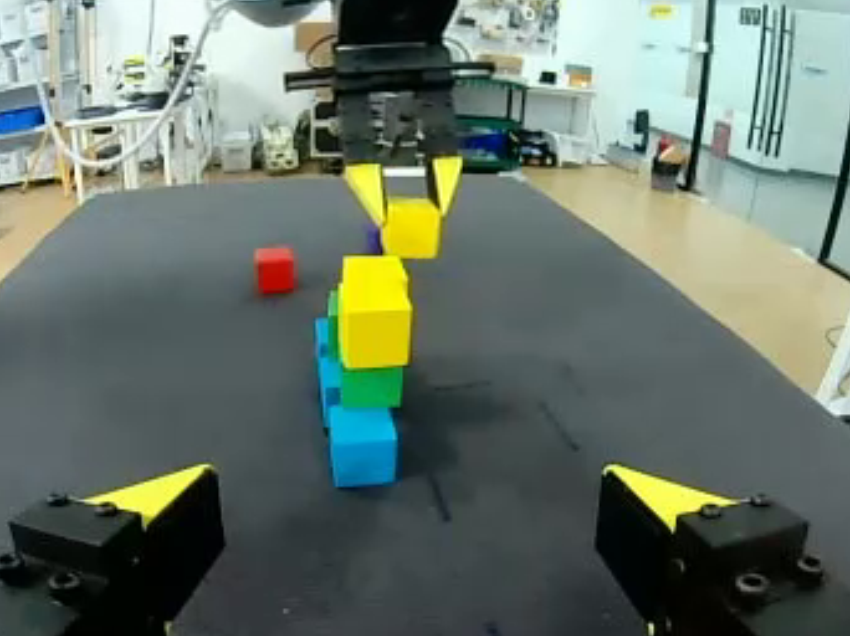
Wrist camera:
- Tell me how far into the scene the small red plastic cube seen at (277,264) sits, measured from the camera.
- Roughly 42.1 cm
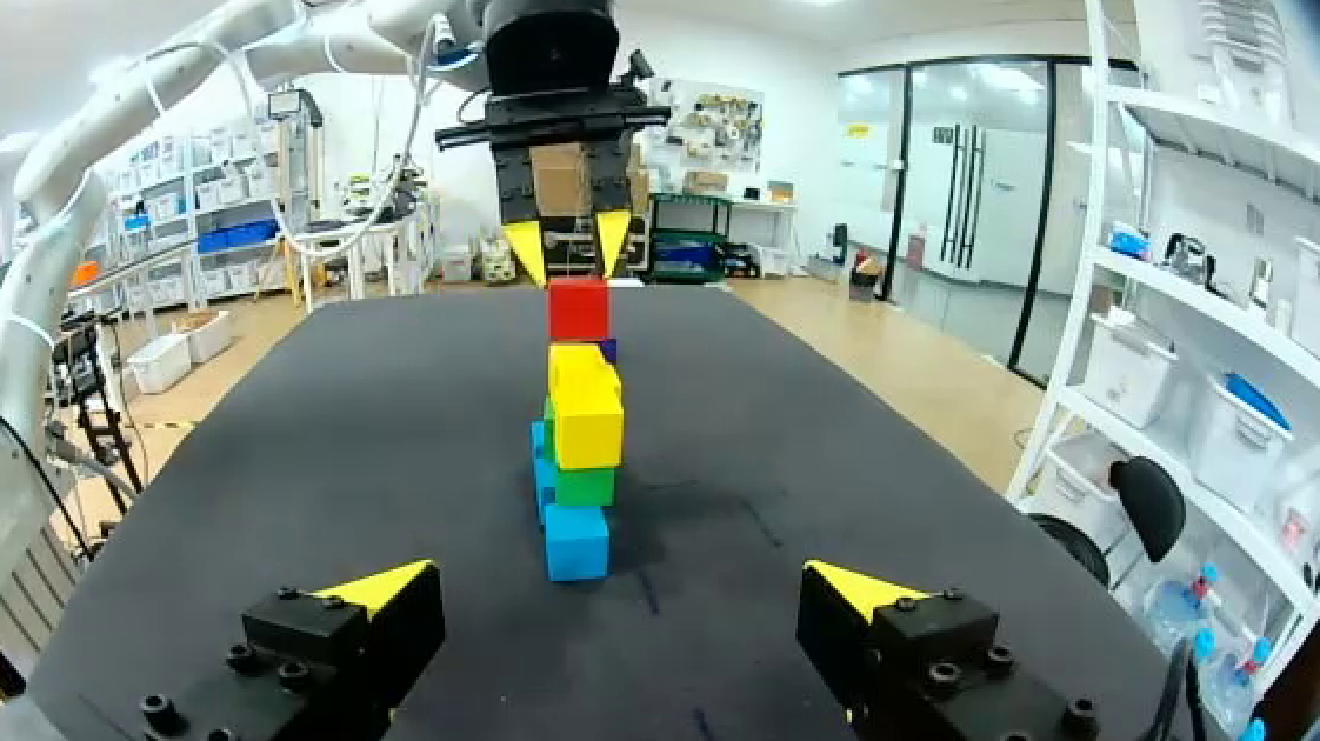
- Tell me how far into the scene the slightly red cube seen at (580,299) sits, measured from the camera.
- Roughly 25.5 cm
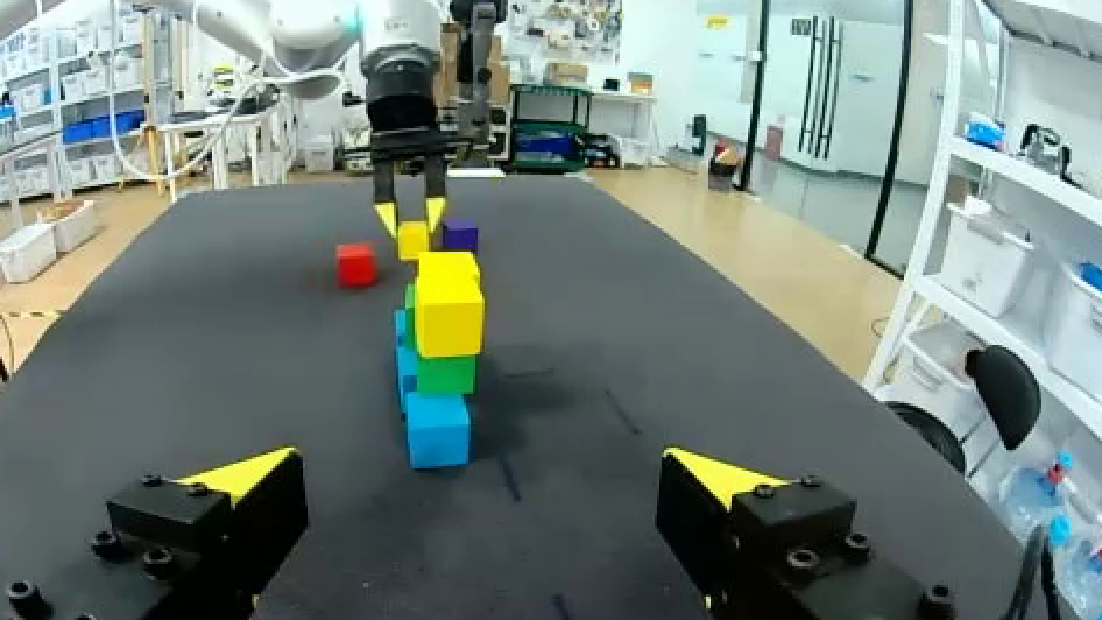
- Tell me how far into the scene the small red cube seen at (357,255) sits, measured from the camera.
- Roughly 42.2 cm
